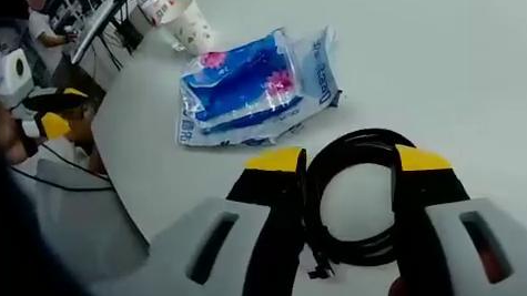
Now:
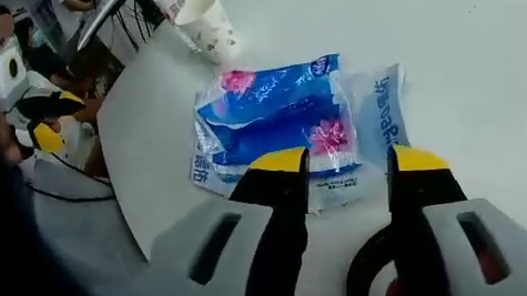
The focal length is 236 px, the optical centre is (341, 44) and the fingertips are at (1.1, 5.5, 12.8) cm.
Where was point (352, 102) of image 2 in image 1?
[295, 57]
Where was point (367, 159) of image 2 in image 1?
[307, 93]
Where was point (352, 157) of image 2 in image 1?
[295, 94]
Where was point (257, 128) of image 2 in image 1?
[227, 83]
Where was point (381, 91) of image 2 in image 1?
[317, 48]
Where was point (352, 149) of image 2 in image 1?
[295, 88]
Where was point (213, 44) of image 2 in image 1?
[192, 37]
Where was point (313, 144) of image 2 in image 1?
[266, 89]
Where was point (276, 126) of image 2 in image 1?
[241, 80]
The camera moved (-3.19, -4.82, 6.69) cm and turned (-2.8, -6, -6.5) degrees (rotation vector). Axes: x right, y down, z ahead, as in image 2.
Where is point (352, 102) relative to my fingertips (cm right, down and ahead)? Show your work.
Match in image 1: (295, 57)
Lens distortion: small
With the camera's turn undone = (295, 57) rotated by (2.8, 6, 6.5) degrees = (320, 42)
Shift in y = 42 - 102 = -60 px
Pixels from centre = 42 - 44 = -2 px
Depth = (focal length · move down - pixels from centre · move ahead) / shift = (236 · (-4.82) - (-2) · 6.69) / (-60) = (-1137.52 - (-13.38)) / (-60) = -1124.14 / (-60) = 18.7 cm
Right of the camera ≈ 0.9 cm
Down from the camera ≈ 4.8 cm
From the fingertips = (right, down, depth) - fingertips = (0.9, 4.8, 18.7) - (1.1, 5.5, 12.8) = (-0.2, -0.7, 5.9) cm
Would the fingertips close on that exact spot? no
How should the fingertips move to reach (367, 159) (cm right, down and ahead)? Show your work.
Match in image 1: (307, 93)
Lens distortion: too large to triangulate
Estimated depth ≈ 15.1 cm
Right of the camera ≈ 1.8 cm
Down from the camera ≈ 8.1 cm
From the fingertips = (right, down, depth) - fingertips = (1.8, 8.1, 15.1) - (1.1, 5.5, 12.8) = (0.7, 2.6, 2.3) cm
Would the fingertips close on that exact spot? no
